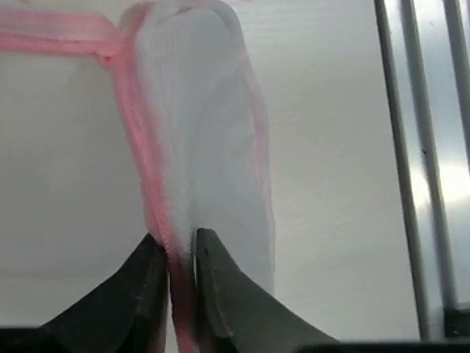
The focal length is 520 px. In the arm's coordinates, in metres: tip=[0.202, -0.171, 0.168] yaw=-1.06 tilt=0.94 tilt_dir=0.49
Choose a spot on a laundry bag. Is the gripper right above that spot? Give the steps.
Laundry bag: pixel (58, 91)
Spot straight below the gripper: (179, 229)
Gap right in the image: about -0.073 m
Gap up in the image: about 0.083 m
Image right, in the arm's axes = (cos(yaw), sin(yaw)) = (cos(-1.06), sin(-1.06)) = (0.489, -0.872)
Image up, in the arm's axes = (-sin(yaw), cos(yaw)) = (0.872, 0.489)
Move = gap right * image right + gap up * image up = -0.073 * (0.489, -0.872) + 0.083 * (0.872, 0.489) = (0.037, 0.104) m
New position = tip + move = (0.202, -0.171) + (0.037, 0.104) = (0.239, -0.067) m
Length of the move = sqrt(0.037^2 + 0.104^2) = 0.110 m
Lined up (within 0.02 m)? 0.110 >= 0.02, so no
